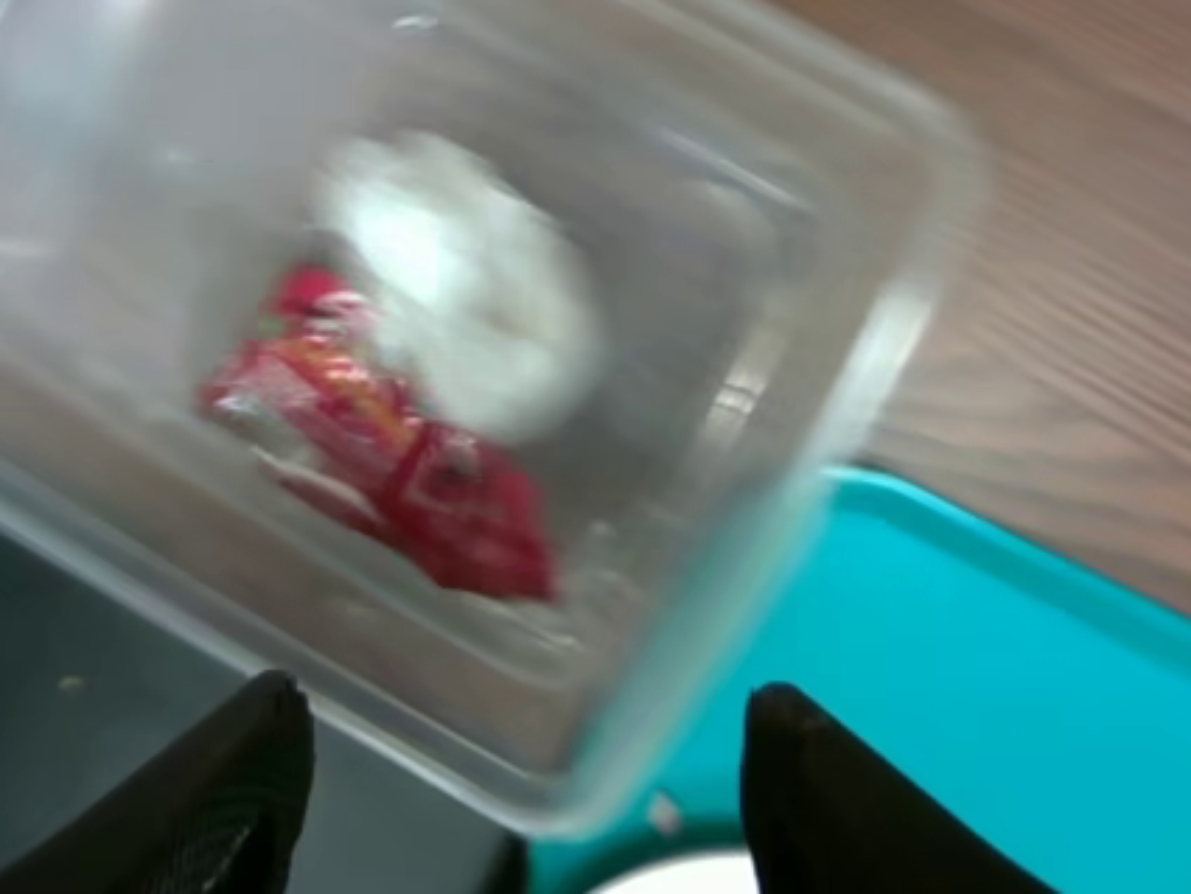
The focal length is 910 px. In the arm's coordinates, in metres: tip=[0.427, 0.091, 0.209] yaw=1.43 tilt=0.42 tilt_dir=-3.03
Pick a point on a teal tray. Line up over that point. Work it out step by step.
Teal tray: pixel (1153, 763)
Spot straight below the gripper: (596, 468)
Error right in the image ≈ 0.180 m
Error up in the image ≈ -0.091 m
Image right, in the arm's axes = (cos(yaw), sin(yaw)) = (cos(1.43), sin(1.43)) = (0.140, 0.990)
Image up, in the arm's axes = (-sin(yaw), cos(yaw)) = (-0.990, 0.140)
Move = error right * image right + error up * image up = 0.180 * (0.140, 0.990) + (-0.091) * (-0.990, 0.140) = (0.115, 0.165) m
Goal = tip + move = (0.427, 0.091) + (0.115, 0.165) = (0.542, 0.256) m
Distance to move = sqrt(0.115^2 + 0.165^2) = 0.201 m
Lined up before the move (within 0.02 m)? 0.201 >= 0.02, so no
